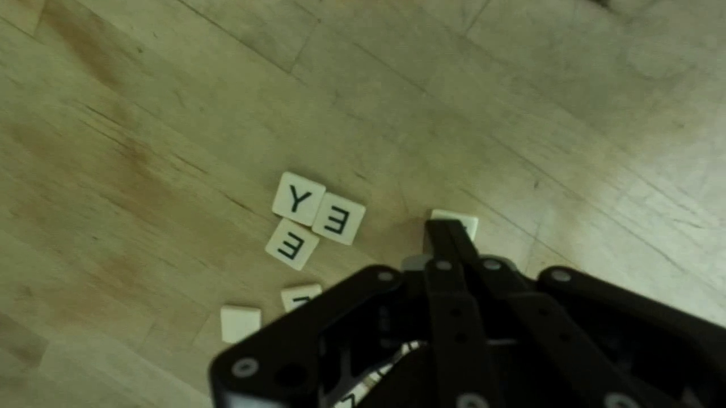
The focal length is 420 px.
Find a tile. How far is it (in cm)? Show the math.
Position in the image: (293, 242)
Endpoints: (273, 233), (310, 255)
Apparent size = √((310 − 273)² + (255 − 233)²) = 43 px
Real size ≈ 1.9 cm
Distance = focal length × real size / apparent size = 420 × 1.9 / 43 = 18.6 cm
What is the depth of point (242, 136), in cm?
17.3
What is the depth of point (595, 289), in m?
0.114
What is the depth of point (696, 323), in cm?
10.0
